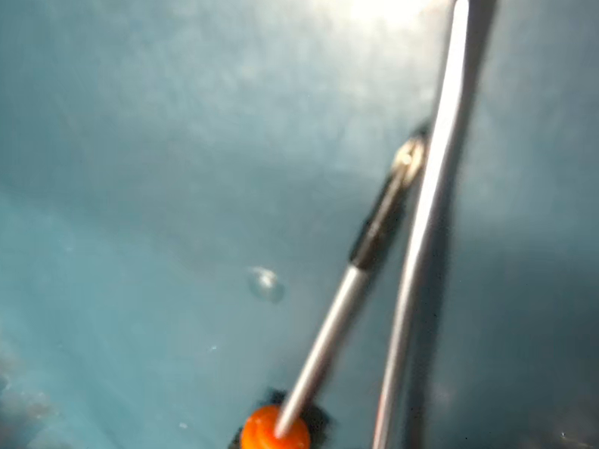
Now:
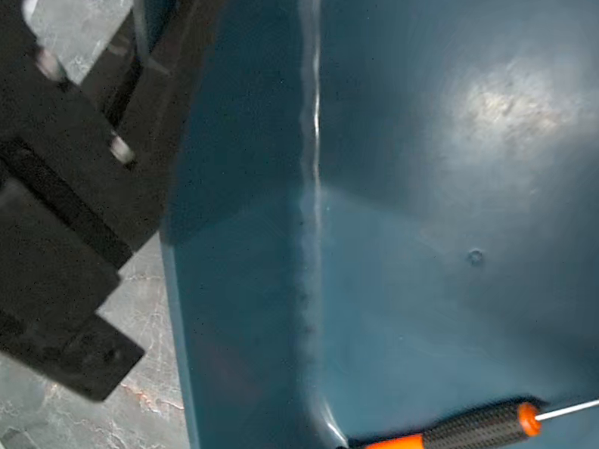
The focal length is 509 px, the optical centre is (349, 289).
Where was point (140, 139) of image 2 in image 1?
out of view
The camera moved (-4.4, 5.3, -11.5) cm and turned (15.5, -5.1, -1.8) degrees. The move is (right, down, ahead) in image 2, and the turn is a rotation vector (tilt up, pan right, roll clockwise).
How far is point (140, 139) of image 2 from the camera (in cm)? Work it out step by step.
In image 1: out of view, so can't triangulate
Depth ≈ 12.3 cm
